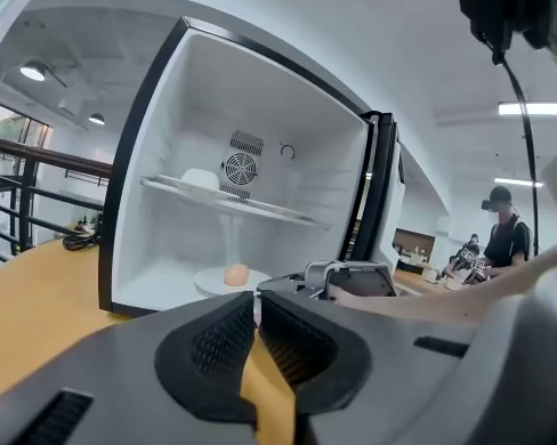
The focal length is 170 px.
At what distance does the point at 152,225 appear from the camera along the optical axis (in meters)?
0.30

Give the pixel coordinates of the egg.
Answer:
[234,276]

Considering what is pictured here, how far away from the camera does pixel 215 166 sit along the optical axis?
38.8 cm

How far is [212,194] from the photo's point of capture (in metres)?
0.24

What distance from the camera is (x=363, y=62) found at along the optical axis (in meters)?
1.23

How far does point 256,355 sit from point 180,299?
0.15m

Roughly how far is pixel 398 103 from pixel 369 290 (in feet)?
8.13

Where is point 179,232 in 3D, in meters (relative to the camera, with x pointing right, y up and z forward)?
(-0.236, -0.027, 0.375)

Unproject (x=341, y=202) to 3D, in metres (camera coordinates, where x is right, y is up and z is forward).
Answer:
(0.129, 0.039, 0.345)

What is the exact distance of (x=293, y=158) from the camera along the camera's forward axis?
18.80 inches

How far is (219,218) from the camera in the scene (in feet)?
1.37

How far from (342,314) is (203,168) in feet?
1.33

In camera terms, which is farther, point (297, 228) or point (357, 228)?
point (297, 228)

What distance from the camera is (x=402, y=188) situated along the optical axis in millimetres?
547

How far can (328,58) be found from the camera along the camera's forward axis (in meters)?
1.02

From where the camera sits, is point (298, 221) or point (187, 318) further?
point (298, 221)

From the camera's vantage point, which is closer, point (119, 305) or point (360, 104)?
point (119, 305)

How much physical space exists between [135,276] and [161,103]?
0.27 meters
